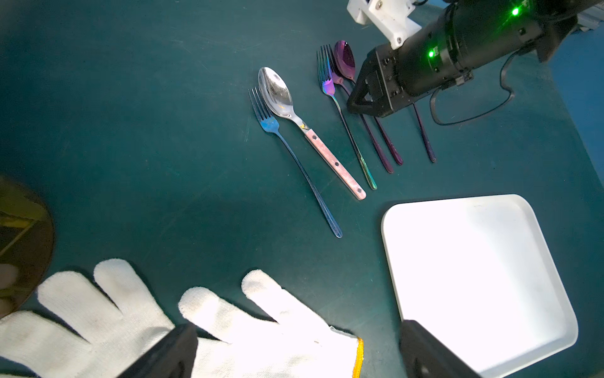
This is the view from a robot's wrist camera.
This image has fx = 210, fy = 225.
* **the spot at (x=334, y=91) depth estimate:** 32.5 centimeters
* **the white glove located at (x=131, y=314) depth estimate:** 19.1 centimeters
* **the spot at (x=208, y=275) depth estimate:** 21.9 centimeters
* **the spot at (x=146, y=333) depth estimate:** 18.9 centimeters
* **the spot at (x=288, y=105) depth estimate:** 28.5 centimeters
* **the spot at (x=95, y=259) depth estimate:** 19.9 centimeters
